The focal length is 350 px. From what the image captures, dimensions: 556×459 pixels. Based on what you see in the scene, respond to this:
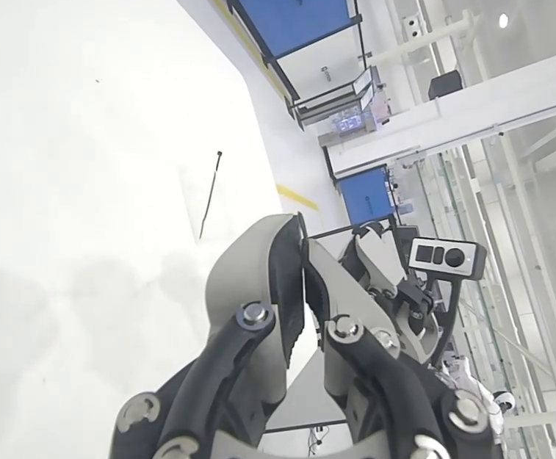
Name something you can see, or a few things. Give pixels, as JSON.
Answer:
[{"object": "spare zip tie", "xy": [210, 194]}]

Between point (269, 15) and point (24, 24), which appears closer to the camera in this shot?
point (24, 24)

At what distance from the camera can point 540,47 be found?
316.2cm

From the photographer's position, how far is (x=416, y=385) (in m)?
0.069

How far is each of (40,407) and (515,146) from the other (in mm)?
5137

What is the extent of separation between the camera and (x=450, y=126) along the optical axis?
3083 mm

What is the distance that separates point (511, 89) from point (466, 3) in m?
2.263

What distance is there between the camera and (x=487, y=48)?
3.979 m

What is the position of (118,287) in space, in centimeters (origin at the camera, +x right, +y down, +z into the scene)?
(-12.1, 4.4, 26.1)

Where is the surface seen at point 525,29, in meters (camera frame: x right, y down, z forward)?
(2.546, -2.065, 3.302)

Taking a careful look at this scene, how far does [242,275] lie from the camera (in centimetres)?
10.3

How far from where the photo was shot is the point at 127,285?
10.58 inches

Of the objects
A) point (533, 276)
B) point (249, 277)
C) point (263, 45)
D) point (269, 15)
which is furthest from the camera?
point (533, 276)

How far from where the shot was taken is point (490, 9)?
12.265ft

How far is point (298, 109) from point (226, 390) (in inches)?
160.38

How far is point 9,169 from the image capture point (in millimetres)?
209

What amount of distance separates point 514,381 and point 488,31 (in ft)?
14.931

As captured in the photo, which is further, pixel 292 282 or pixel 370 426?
pixel 292 282
